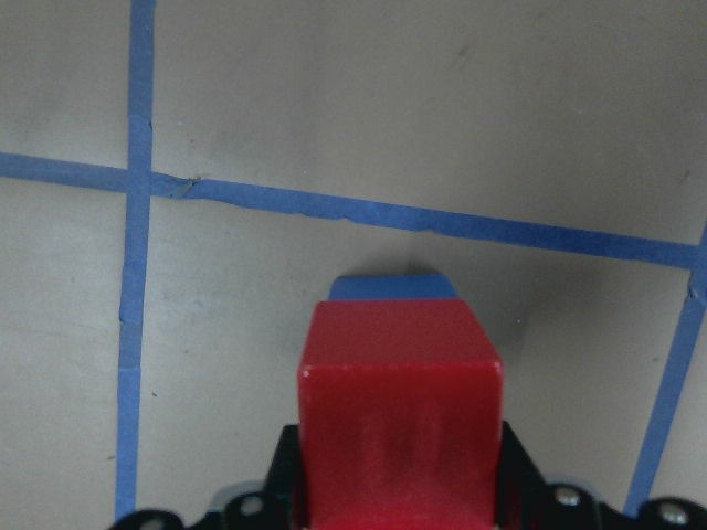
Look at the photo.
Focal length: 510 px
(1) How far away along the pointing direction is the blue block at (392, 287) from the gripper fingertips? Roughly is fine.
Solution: The remaining forward travel before the fingers are even with the blue block at (392, 287) is 5 cm.
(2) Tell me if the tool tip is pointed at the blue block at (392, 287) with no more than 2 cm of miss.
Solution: no
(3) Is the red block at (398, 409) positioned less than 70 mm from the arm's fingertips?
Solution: yes
